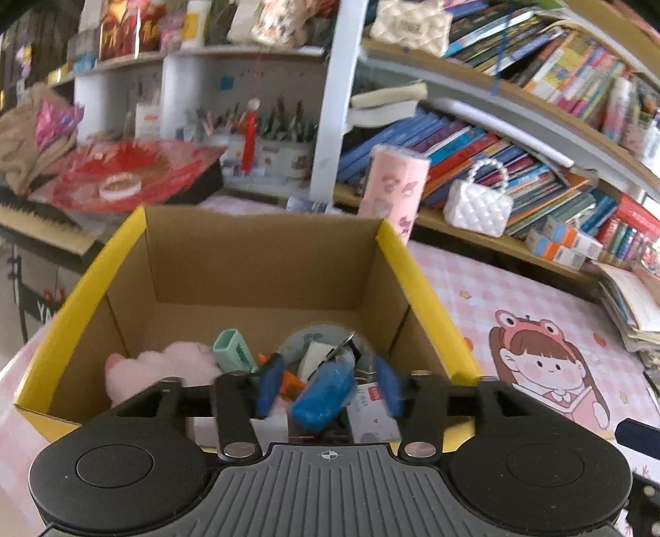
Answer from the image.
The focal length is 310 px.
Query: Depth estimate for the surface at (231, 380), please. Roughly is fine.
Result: 0.09 metres
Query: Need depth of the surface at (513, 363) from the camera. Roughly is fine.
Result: 0.32 metres
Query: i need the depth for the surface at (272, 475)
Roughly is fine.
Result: 0.05 metres
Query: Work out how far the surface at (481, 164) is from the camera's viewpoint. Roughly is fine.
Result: 0.48 metres
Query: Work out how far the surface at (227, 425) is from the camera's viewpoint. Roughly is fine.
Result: 0.07 metres
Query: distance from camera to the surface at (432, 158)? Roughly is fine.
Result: 0.53 metres
